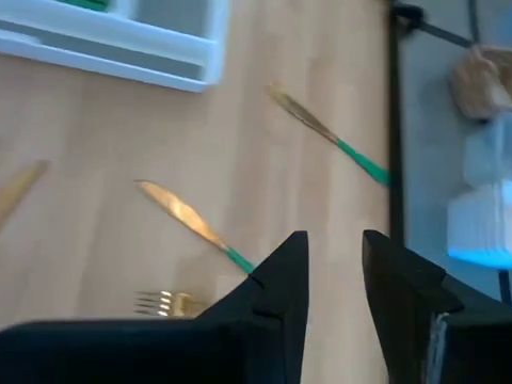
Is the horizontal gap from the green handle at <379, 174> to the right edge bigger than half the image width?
no
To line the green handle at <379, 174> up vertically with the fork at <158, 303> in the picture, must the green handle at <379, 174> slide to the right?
no
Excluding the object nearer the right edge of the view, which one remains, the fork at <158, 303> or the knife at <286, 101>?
the fork
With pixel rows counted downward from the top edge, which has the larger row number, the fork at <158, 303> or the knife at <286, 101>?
the fork
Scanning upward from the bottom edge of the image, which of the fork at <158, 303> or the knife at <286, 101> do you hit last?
the knife
